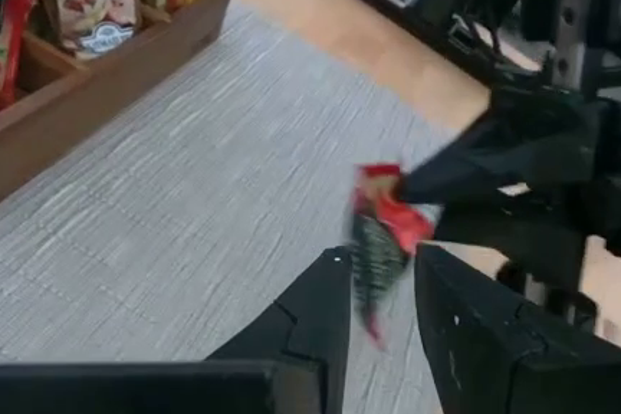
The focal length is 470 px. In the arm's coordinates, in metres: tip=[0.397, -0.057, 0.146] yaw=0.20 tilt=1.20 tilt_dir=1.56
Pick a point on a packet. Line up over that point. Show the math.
Packet: pixel (377, 236)
Spot straight below the gripper: below the picture
Error right in the picture ≈ 0.025 m
Error up in the picture ≈ 0.041 m
Picture right, in the arm's axes = (cos(yaw), sin(yaw)) = (cos(0.20), sin(0.20)) = (0.980, 0.199)
Picture up, in the arm's axes = (-sin(yaw), cos(yaw)) = (-0.199, 0.980)
Move = error right × picture right + error up × picture up = 0.025 × (0.980, 0.199) + 0.041 × (-0.199, 0.980) = (0.016, 0.045) m
Target = tip + move = (0.397, -0.057) + (0.016, 0.045) = (0.413, -0.012) m
Distance to move = √(0.016² + 0.045²) = 0.048 m
Lined up before the move (within 0.02 m)? 0.048 ≥ 0.02, so no
